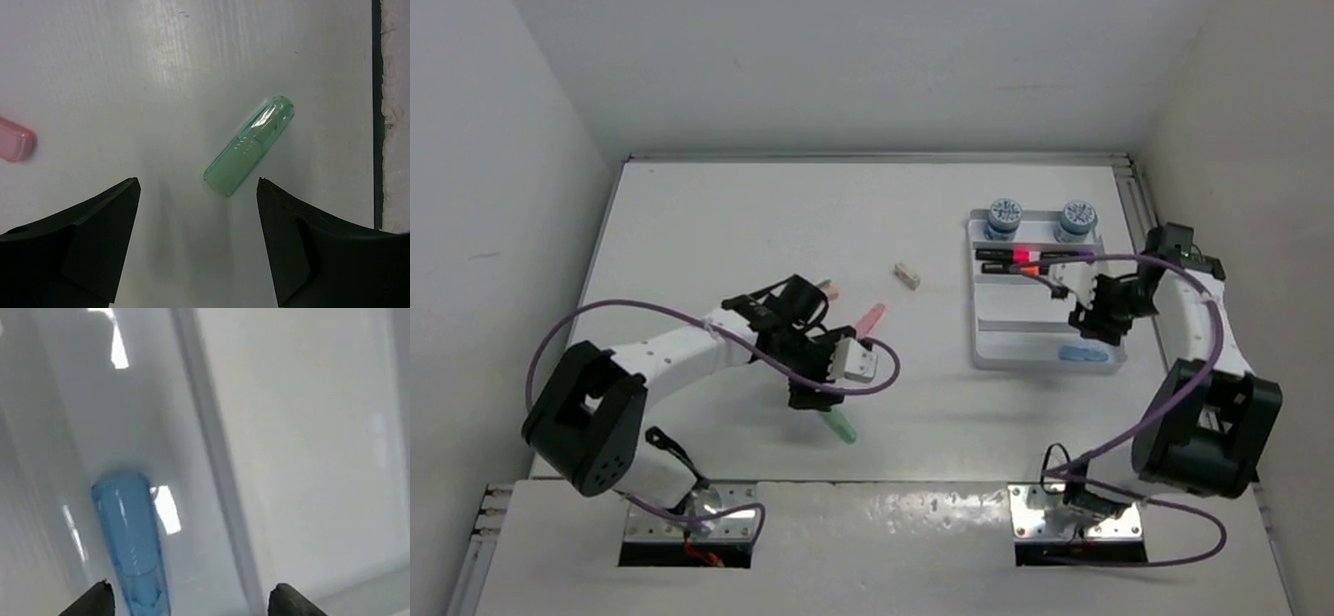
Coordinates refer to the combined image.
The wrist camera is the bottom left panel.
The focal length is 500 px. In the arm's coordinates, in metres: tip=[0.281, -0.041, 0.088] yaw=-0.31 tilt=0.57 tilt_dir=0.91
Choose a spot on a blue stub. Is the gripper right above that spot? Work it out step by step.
Blue stub: at (133, 548)
Going straight down, the gripper lands at: (151, 510)
Error right in the picture ≈ -0.010 m
Error up in the picture ≈ -0.017 m
Picture right, in the arm's axes = (cos(yaw), sin(yaw)) = (cos(-0.31), sin(-0.31)) = (0.952, -0.305)
Picture up, in the arm's axes = (-sin(yaw), cos(yaw)) = (0.305, 0.952)
Move = error right * picture right + error up * picture up = -0.010 * (0.952, -0.305) + (-0.017) * (0.305, 0.952) = (-0.015, -0.013) m
Goal = tip + move = (0.281, -0.041) + (-0.015, -0.013) = (0.266, -0.054) m
Length of the move = sqrt((-0.015)^2 + (-0.013)^2) = 0.01985 m
Lined up (within 0.02 m)? 0.01985 < 0.02, so yes
